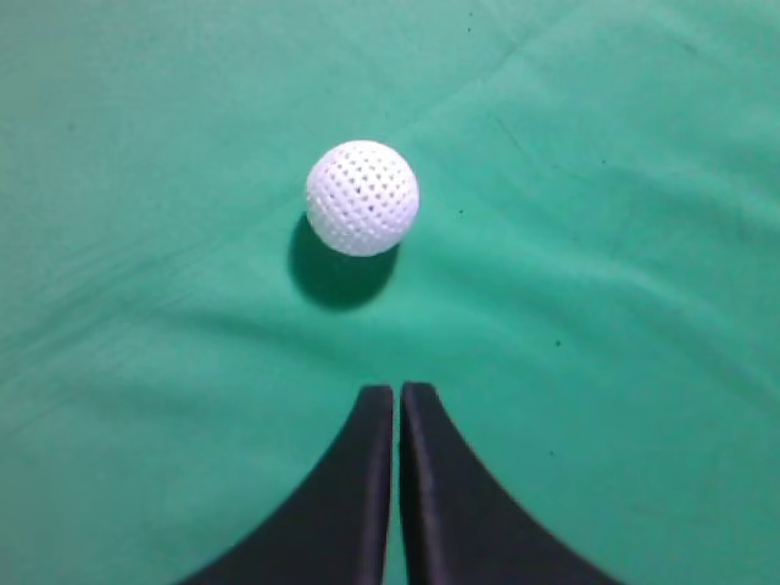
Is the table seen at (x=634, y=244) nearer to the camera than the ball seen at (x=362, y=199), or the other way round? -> The ball.
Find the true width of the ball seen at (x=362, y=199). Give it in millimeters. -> 39 mm.
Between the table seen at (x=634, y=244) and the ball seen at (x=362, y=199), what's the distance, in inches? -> 4.6 in.
